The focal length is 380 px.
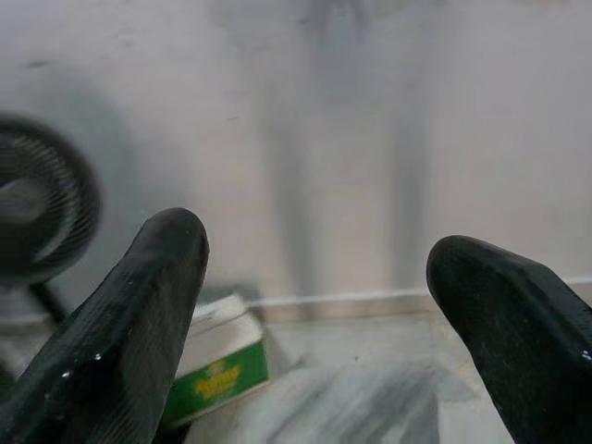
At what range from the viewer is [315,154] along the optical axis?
885mm

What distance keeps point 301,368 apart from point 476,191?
0.644 meters

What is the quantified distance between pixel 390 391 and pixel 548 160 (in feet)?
2.205

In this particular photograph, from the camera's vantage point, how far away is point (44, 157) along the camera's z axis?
1.911 feet

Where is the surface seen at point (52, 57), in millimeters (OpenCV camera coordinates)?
(-546, -360, 833)

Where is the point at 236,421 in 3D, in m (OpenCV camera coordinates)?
(-0.151, 0.487, 0.910)

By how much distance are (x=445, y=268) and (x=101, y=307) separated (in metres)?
0.078

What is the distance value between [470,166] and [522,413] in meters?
0.921

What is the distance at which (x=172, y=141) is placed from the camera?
2.866ft

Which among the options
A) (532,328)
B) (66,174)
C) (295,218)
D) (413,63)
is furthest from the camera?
(295,218)

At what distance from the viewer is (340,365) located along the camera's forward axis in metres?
1.005

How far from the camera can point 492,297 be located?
77 millimetres

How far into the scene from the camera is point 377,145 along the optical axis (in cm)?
87.6

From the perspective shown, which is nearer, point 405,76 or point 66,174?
point 66,174

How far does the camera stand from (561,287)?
0.223 ft

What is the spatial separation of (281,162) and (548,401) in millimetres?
852

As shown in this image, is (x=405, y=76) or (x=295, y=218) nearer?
(x=405, y=76)

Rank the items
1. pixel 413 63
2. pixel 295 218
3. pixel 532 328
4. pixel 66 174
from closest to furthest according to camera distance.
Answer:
1. pixel 532 328
2. pixel 66 174
3. pixel 413 63
4. pixel 295 218

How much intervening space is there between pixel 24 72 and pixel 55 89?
0.246ft

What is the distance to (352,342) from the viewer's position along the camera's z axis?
106.1cm

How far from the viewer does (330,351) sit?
3.439ft

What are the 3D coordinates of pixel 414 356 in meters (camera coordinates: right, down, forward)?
(0.310, 0.363, 1.003)

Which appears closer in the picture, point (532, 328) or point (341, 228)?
point (532, 328)
